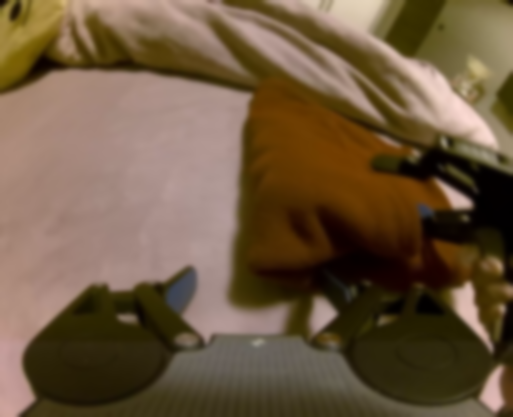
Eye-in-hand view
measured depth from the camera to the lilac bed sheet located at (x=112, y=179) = 7.6in.
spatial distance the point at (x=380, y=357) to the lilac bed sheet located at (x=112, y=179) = 9.1in.
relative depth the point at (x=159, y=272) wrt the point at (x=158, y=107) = -4.2in.
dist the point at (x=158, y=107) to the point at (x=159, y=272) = 8.4in.
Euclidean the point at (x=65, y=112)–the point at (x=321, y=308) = 14.5in.
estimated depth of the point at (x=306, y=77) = 13.0in.
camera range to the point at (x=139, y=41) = 10.9in.
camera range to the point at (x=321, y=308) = 6.7in.
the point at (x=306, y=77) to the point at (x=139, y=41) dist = 10.8in.
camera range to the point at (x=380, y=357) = 1.9in.
